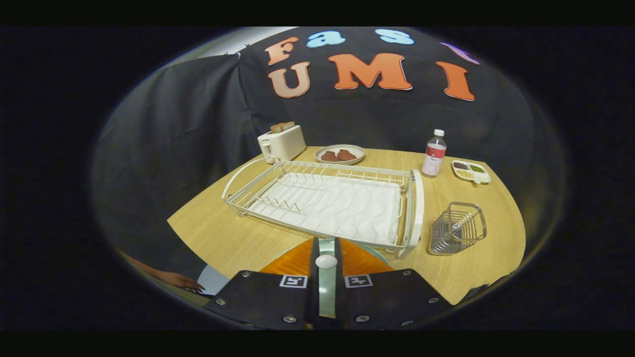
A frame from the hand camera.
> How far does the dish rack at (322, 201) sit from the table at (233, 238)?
Approx. 0.267 m.
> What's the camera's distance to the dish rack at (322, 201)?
Approx. 0.439 m.
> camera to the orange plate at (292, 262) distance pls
Approx. 0.099 m.
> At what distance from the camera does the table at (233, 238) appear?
Approx. 0.351 m.
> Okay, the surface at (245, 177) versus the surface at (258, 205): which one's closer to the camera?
The surface at (258, 205).
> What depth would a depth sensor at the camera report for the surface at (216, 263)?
Approx. 0.275 m.
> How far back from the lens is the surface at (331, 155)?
Approx. 0.654 m.
